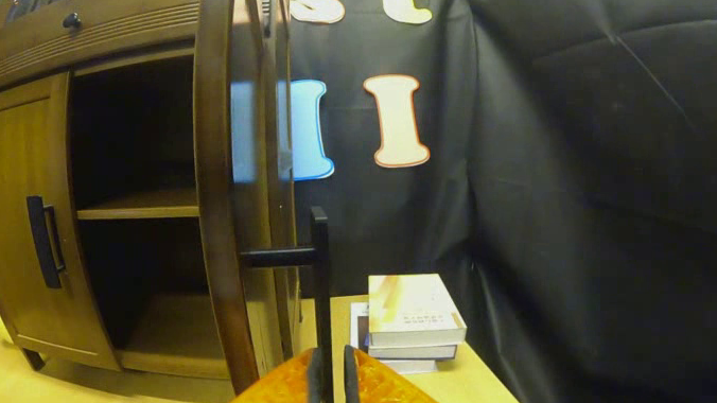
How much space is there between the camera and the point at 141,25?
0.305 m

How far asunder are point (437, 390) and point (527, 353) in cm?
40.4

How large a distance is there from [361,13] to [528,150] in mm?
730

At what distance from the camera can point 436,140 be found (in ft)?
3.419

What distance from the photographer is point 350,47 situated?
0.968 m

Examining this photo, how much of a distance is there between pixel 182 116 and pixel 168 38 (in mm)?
428

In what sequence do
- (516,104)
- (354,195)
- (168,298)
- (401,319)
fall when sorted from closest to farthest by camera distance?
(401,319), (168,298), (516,104), (354,195)

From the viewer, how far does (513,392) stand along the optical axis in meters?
0.729

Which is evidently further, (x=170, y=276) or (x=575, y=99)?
(x=170, y=276)

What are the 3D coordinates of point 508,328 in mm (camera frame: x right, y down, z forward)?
(426, 394, 825)

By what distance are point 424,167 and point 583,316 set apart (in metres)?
0.673

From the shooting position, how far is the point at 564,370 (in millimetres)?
583

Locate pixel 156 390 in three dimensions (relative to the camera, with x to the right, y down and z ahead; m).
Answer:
(-0.355, 0.387, 0.441)

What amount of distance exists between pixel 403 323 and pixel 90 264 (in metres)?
0.519

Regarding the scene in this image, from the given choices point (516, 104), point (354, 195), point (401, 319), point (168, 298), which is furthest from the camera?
point (354, 195)

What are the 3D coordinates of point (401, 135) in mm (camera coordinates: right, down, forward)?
(129, -222, 986)

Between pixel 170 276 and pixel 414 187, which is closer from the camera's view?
pixel 170 276

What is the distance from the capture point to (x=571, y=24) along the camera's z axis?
555 mm

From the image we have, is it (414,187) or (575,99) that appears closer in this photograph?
(575,99)

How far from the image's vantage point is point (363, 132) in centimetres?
97.5

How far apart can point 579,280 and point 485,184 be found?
450mm

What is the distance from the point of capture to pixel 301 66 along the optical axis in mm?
934

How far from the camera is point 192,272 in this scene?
769 mm
